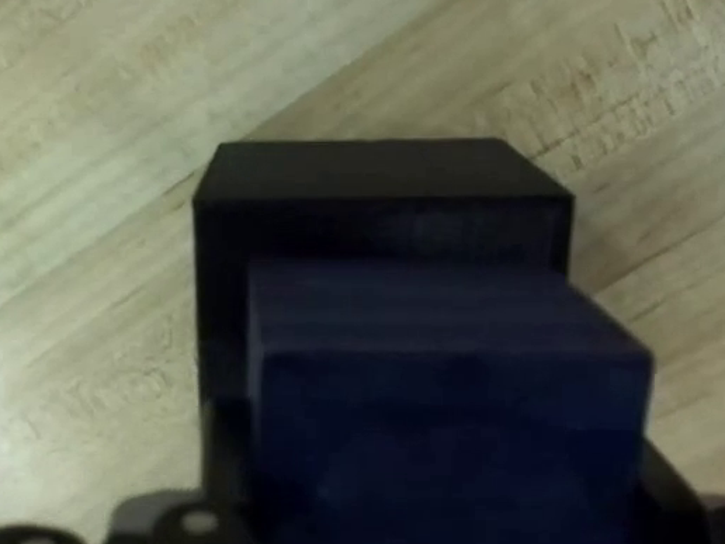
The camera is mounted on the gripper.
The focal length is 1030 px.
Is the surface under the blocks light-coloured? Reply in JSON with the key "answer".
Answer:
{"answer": "yes"}
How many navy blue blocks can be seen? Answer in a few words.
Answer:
One navy block
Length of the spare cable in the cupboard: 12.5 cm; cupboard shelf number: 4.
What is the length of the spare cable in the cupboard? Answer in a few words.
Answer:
12.5 cm
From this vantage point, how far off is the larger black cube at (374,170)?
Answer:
about 20.3 centimeters
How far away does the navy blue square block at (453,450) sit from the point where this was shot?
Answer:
about 13.8 centimeters
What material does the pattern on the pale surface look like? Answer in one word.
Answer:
Wood
